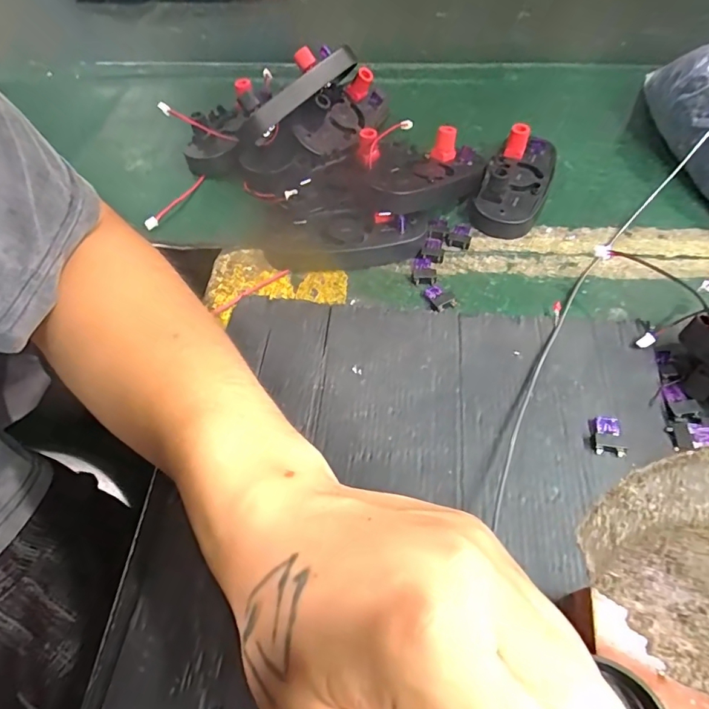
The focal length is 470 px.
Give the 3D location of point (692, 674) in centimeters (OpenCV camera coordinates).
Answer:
(11.9, 11.3, 16.7)

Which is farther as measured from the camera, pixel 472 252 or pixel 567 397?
pixel 472 252

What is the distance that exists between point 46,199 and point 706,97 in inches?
17.69

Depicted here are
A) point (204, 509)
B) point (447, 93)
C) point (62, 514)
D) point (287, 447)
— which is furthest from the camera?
point (447, 93)

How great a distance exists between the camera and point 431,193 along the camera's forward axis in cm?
33.3

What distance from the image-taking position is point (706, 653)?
16.2cm

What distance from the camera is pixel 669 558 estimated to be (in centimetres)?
14.8

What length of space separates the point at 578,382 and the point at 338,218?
196mm

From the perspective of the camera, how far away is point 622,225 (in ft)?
1.157

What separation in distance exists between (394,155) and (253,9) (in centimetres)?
45.1

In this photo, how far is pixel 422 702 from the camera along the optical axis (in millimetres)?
106

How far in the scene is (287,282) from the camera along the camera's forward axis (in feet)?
1.071

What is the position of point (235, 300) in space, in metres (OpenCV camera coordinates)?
(-0.080, -0.036, 0.316)

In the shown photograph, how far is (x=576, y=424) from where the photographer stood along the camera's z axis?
0.259 meters

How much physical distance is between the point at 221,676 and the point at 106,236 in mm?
229

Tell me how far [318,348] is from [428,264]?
0.335ft

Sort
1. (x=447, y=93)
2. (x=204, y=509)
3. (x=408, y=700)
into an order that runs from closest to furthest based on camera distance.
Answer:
(x=408, y=700)
(x=204, y=509)
(x=447, y=93)

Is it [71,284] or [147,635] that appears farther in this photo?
[71,284]

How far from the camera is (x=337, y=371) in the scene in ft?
0.929

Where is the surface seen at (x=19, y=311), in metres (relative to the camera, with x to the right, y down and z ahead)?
(-0.165, -0.021, 0.232)

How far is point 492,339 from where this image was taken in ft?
0.965

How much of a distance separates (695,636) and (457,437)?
0.413 feet

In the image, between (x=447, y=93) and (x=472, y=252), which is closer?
(x=472, y=252)
